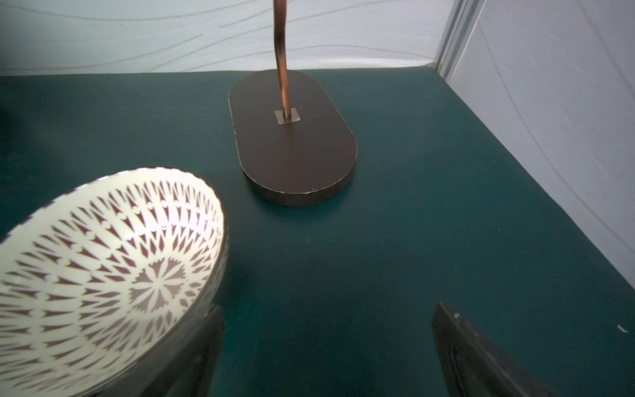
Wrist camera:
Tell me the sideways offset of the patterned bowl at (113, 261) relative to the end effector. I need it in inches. 5.7 in to the left
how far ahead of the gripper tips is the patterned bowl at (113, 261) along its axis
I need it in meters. 0.054 m
